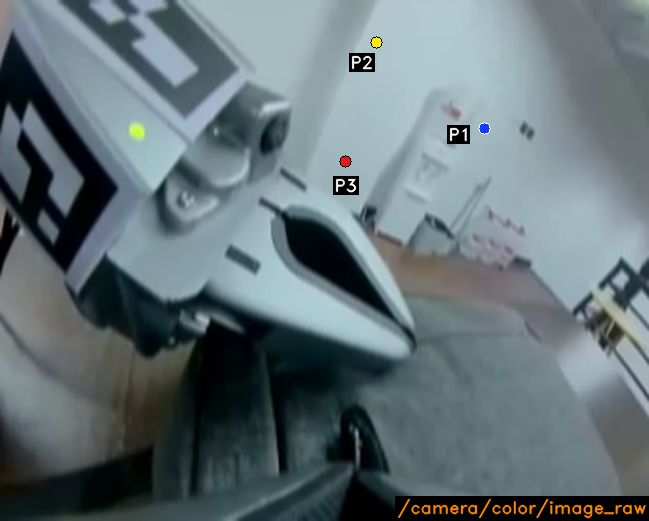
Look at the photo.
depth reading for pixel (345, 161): 2.22 m
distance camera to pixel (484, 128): 2.38 m
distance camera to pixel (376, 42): 1.67 m
